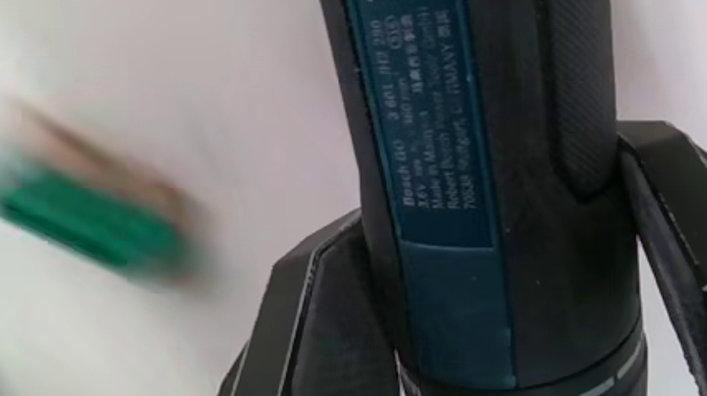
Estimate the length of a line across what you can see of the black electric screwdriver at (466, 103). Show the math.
Real span ~ 3.0 cm
Edges: (351, 125), (611, 76)
Span in the image = sqrt((611 - 351)**2 + (125 - 76)**2) = 265 px
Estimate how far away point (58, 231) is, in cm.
14.6
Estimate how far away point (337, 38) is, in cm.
6.8
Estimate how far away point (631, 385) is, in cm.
8.8
